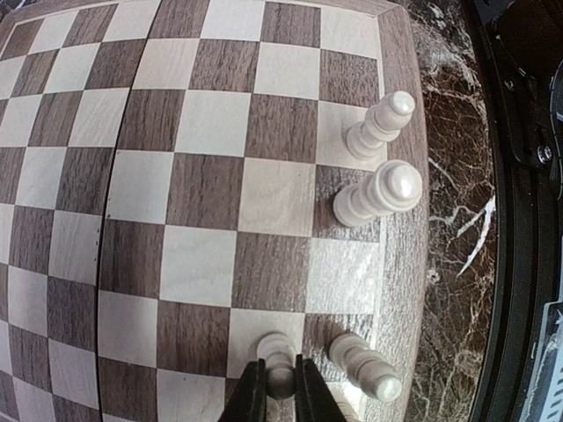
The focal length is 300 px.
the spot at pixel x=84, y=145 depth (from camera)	12 cm.
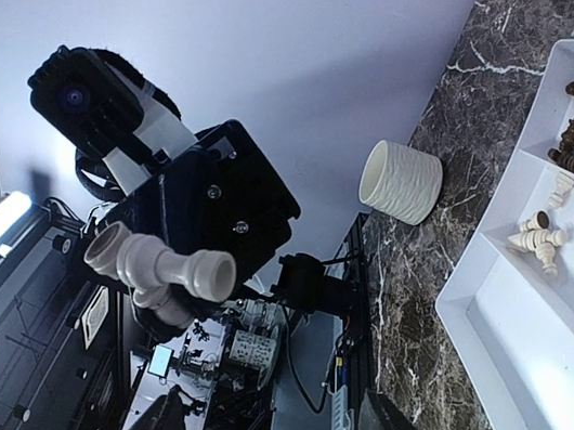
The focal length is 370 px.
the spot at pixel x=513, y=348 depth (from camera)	24 cm.
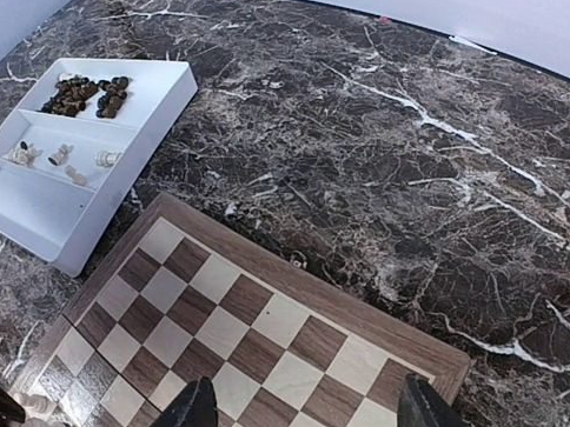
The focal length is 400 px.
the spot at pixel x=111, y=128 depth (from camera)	41 cm.
